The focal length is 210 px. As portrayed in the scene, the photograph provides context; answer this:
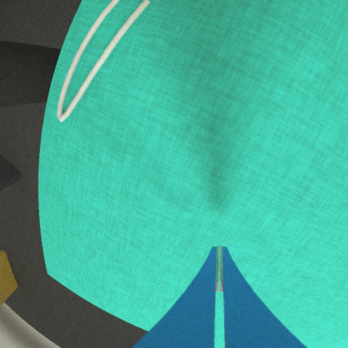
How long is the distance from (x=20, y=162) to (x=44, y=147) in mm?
1256

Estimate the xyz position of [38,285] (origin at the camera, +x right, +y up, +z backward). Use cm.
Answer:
(-138.7, -103.3, -161.2)

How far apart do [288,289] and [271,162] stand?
0.373ft

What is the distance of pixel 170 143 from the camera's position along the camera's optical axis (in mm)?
127

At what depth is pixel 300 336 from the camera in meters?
0.160

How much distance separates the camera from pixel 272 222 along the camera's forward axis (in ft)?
0.408

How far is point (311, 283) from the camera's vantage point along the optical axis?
0.432 ft

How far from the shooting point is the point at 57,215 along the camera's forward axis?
0.181 m

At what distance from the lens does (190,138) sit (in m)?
0.122

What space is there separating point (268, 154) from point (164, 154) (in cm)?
6.2

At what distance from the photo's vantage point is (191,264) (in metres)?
0.154

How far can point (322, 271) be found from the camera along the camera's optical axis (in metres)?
0.125

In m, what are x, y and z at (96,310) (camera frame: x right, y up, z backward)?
(-0.692, -1.066, -1.407)

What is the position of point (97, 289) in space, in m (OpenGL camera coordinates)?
(-0.091, -0.125, -0.205)

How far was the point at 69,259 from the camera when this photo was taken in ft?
0.659

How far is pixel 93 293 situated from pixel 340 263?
0.838 feet

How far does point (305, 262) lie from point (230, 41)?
0.521 ft

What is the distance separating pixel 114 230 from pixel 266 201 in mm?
116
